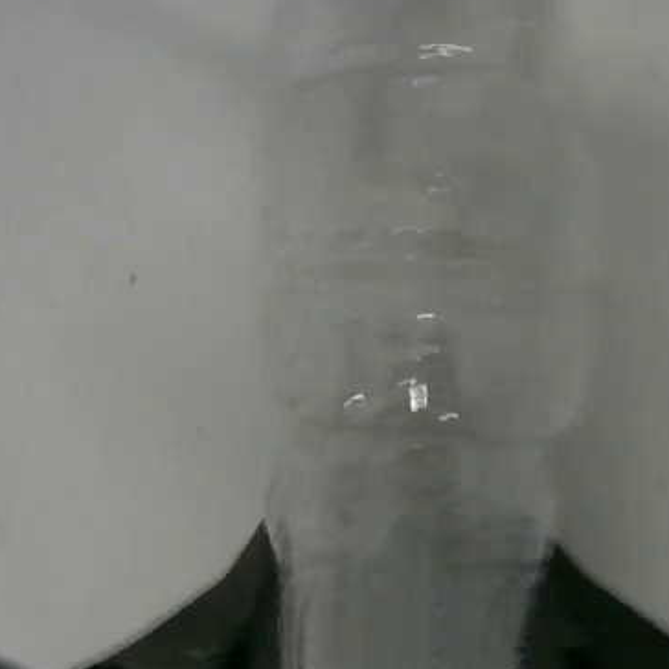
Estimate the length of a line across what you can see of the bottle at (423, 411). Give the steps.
Real span ≈ 6.9 cm
Endpoints: (281, 412), (575, 410)
Span in the image = √((575 - 281)² + (412 - 410)²) = 294 px
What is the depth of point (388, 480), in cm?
16.0
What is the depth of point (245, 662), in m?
0.09
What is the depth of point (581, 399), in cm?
15.0
